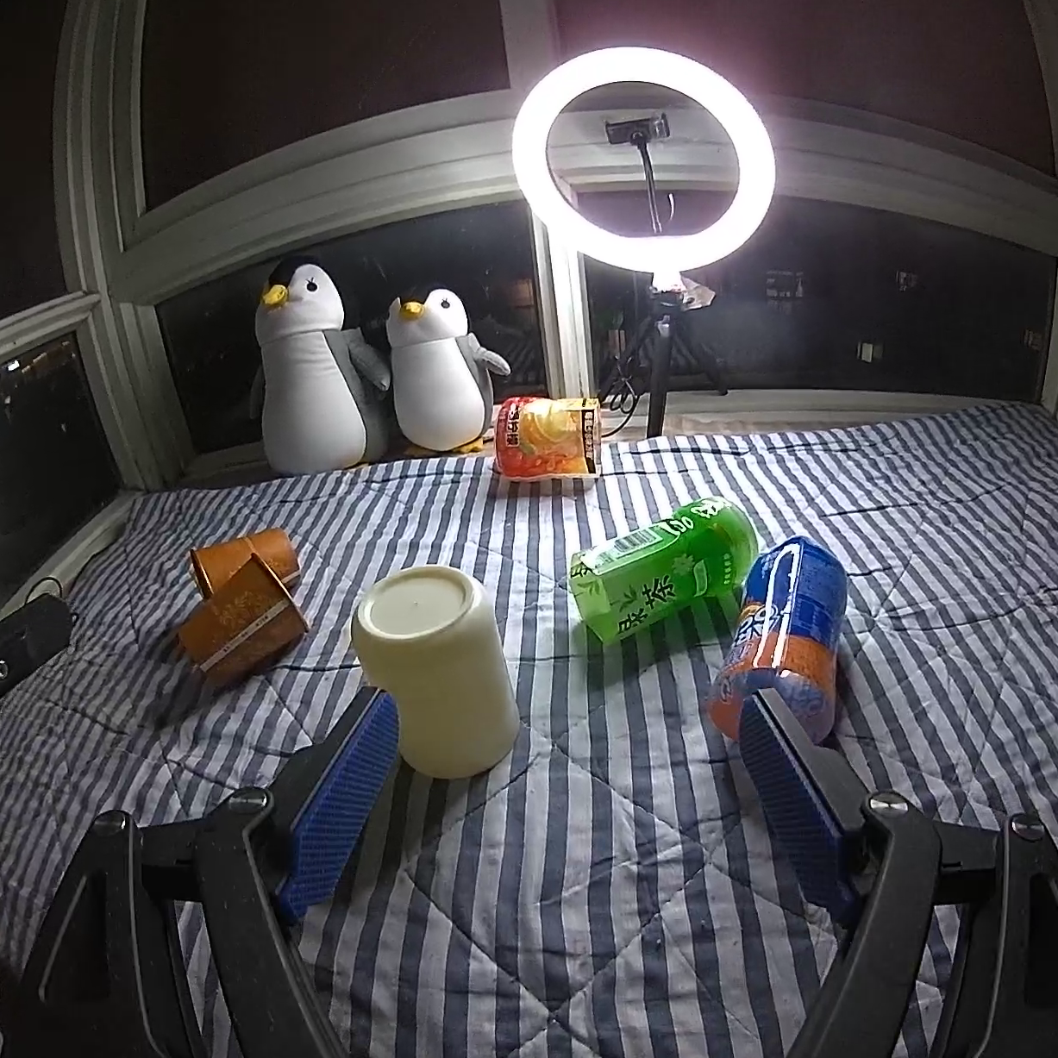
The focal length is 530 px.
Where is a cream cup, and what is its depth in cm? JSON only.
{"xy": [440, 671], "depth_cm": 23.0}
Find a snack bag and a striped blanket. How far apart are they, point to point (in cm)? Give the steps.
Snack bag: pixel (549, 436), depth ≈ 49.5 cm
Striped blanket: pixel (953, 559), depth ≈ 36.5 cm
Offset in the image plane ≈ 36.2 cm
Depth offset = 49.5 - 36.5 = 13.0 cm
Distance = √(offset in the image plane² + depth offset²) = √(36.2² + 13.0²) = 38.5 cm
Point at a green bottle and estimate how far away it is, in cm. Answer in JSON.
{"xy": [664, 580], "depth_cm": 32.6}
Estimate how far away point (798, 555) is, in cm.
29.7
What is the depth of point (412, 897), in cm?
20.5
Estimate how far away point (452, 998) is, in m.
0.162
